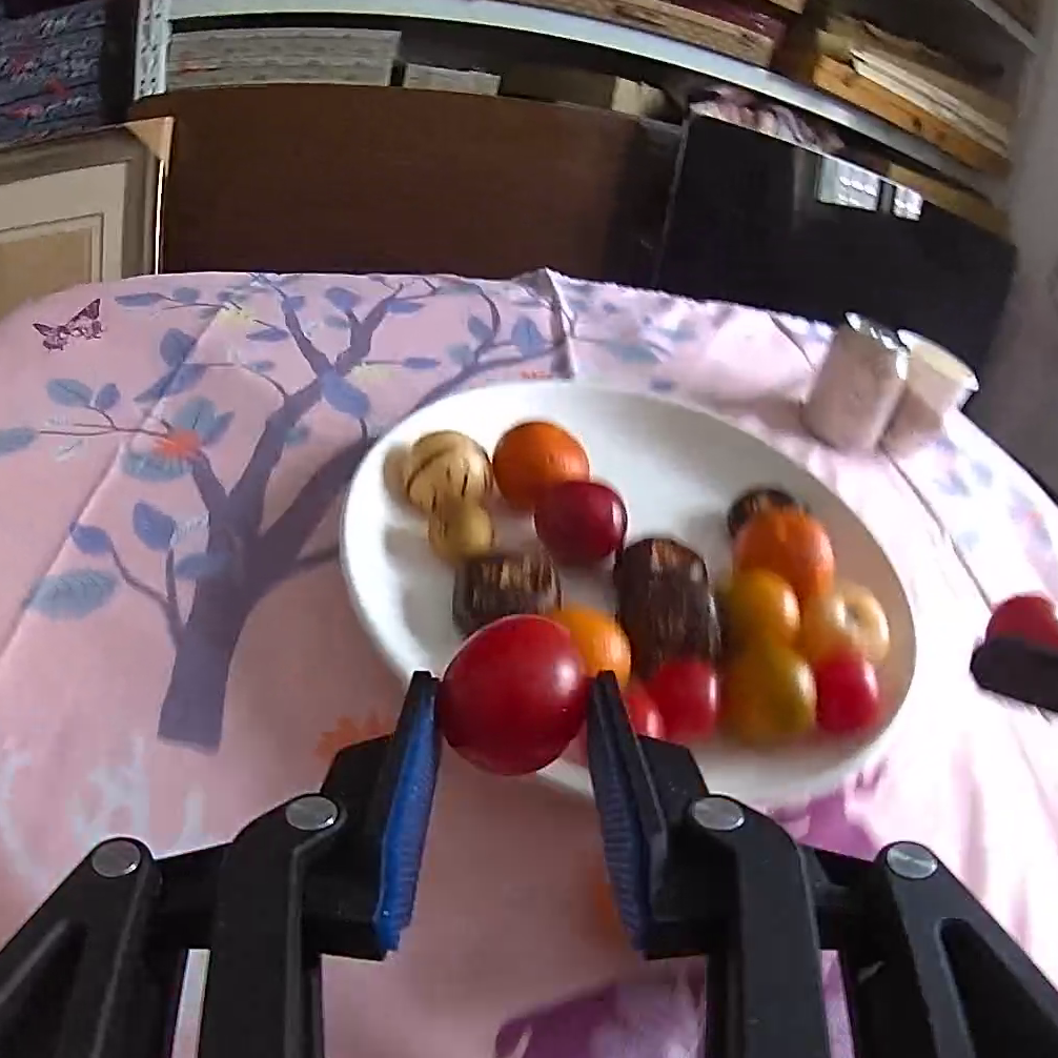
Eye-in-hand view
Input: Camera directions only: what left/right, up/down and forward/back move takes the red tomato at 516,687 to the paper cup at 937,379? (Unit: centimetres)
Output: right 31.3 centimeters, up 14.1 centimeters, forward 28.0 centimeters
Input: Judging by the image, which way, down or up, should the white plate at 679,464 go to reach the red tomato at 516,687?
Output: down
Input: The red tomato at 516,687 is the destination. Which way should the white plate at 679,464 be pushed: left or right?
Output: left
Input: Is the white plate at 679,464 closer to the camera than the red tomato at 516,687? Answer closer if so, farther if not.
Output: farther
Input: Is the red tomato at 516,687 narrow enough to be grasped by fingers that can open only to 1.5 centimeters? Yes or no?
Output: no
